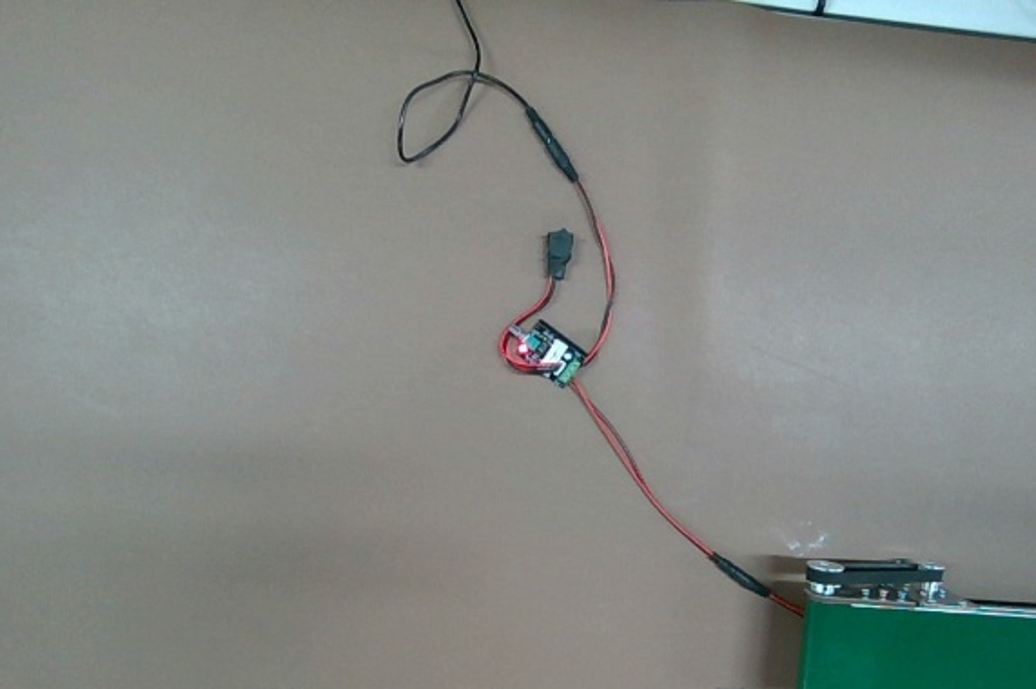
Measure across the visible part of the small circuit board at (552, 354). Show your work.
Real size ~ 5.1 cm
Opposite edges: (525, 335), (576, 372)
Size in the image = sqrt((576 - 525)**2 + (372 - 335)**2) = 63 px
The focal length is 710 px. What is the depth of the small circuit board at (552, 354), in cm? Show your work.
Distance from the camera = focal length * real size / size in the image = 710 * 5.1 / 63 = 57.5 cm
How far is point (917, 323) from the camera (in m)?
0.584
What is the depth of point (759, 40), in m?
0.560
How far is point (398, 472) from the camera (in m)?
0.586
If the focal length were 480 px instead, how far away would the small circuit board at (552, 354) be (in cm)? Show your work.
Distance from the camera = focal length * real size / size in the image = 480 * 5.1 / 63 = 38.9 cm
